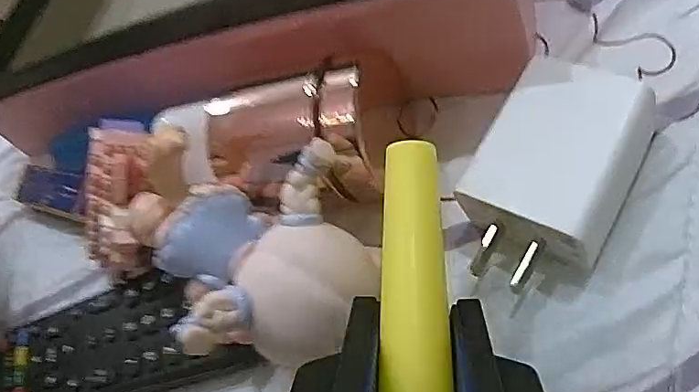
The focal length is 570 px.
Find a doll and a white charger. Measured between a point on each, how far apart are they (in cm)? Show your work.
Doll: pixel (241, 245), depth: about 14.8 cm
White charger: pixel (561, 172), depth: about 13.9 cm
Offset in the image plane: about 8.6 cm
Depth offset = 14.8 - 13.9 = 0.9 cm
Distance = sqrt(offset in the image plane^2 + depth offset^2) = sqrt(8.6^2 + 0.9^2) = 8.6 cm
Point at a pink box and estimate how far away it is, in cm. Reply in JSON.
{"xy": [277, 44], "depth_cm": 17.5}
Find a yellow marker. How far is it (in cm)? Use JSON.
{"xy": [412, 281], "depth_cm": 11.1}
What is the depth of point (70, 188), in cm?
22.1
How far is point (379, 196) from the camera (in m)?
0.164
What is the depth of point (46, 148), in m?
0.259
